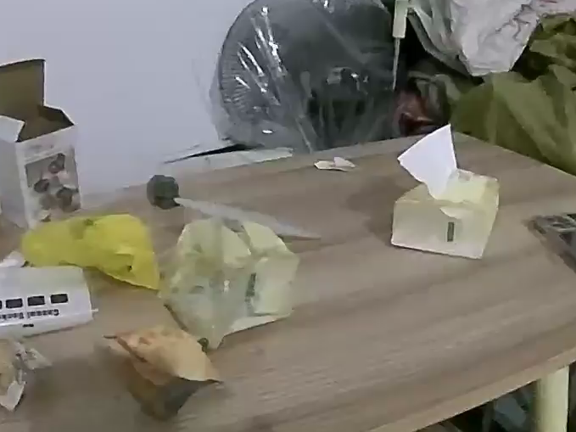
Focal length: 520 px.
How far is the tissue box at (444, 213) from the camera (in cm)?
49.1
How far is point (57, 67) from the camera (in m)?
0.837
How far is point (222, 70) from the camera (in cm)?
98.5
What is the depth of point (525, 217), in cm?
52.9
